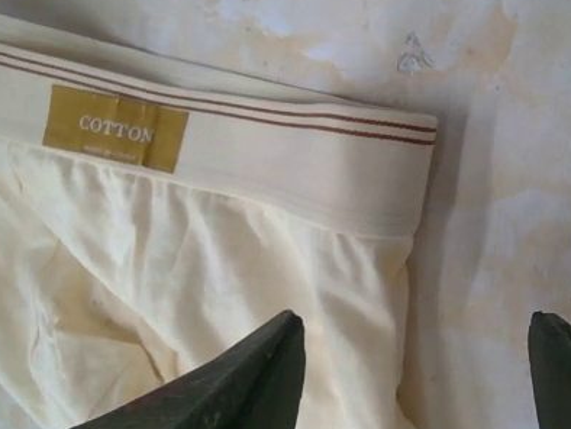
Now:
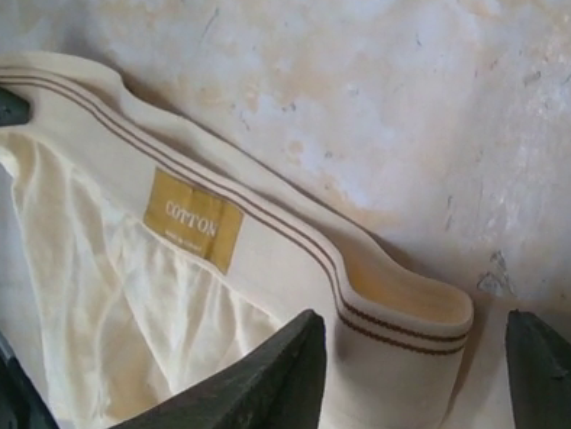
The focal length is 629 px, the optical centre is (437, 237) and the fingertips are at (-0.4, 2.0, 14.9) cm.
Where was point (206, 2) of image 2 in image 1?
out of view
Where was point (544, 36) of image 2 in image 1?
out of view
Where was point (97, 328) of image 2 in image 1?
[17, 262]
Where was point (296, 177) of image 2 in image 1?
[215, 28]
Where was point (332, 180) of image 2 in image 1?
[253, 20]
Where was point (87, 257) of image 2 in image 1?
out of view
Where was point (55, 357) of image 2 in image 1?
out of view
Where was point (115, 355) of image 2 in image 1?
[50, 279]
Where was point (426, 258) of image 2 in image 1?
[351, 60]
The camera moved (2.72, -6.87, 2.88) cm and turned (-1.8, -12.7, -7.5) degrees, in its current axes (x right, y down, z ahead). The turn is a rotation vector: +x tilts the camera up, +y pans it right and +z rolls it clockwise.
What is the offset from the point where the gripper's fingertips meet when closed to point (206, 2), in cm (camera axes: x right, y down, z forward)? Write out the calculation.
In image 1: out of view, so can't triangulate
Estimated depth ≈ 22.2 cm
Right of the camera = (x − centre x) × depth ÷ focal length = (206 − 437) × 22.2 ÷ 629 = -8.2 cm
Down from the camera = (y − centre y) × depth ÷ focal length = (2 − 237) × 22.2 ÷ 629 = -8.3 cm
From the fingertips = (right, down, depth) − fingertips = (-8.2, -8.3, 22.2) − (-0.4, 2.0, 14.9) = (-7.8, -10.3, 7.3) cm
Is that point where the fingertips would close? no
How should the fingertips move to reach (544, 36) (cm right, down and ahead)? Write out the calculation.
In image 1: out of view, so can't triangulate
Estimated depth ≈ 13.8 cm
Right of the camera = (x − centre x) × depth ÷ focal length = (544 − 437) × 13.8 ÷ 629 = 2.3 cm
Down from the camera = (y − centre y) × depth ÷ focal length = (36 − 237) × 13.8 ÷ 629 = -4.4 cm
From the fingertips = (right, down, depth) − fingertips = (2.3, -4.4, 13.8) − (-0.4, 2.0, 14.9) = (2.7, -6.4, -1.1) cm
Is that point where the fingertips would close? no
